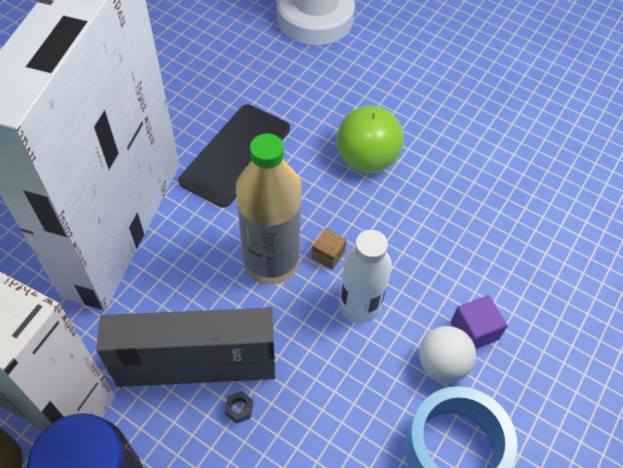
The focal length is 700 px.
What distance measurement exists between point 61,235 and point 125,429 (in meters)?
0.203

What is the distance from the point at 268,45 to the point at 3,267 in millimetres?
464

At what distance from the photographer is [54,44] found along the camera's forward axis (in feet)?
1.815

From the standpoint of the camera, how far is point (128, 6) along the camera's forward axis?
2.047 feet

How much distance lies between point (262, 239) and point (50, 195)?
211 millimetres

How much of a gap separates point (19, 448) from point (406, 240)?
18.16 inches

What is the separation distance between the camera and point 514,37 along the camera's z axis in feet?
3.309

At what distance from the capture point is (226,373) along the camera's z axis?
697mm

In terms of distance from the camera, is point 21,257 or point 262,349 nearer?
point 262,349

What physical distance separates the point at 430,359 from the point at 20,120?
429mm

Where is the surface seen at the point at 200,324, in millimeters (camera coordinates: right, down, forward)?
(-104, 84, 647)

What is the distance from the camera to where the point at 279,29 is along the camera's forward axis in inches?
39.49

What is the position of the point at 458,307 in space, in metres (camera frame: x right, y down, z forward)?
(0.154, 0.077, 0.727)

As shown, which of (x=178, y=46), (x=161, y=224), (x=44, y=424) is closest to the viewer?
(x=44, y=424)

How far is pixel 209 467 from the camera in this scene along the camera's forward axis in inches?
26.33

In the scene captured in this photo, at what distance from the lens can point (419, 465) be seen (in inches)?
25.10

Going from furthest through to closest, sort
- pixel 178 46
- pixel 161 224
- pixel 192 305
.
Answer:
pixel 178 46
pixel 161 224
pixel 192 305

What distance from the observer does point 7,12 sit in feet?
3.301

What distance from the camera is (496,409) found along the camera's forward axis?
65.8cm

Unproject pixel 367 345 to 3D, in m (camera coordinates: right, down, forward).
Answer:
(0.060, 0.119, 0.742)

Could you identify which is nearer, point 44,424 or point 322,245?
point 44,424

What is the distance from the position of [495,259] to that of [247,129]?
1.139 feet
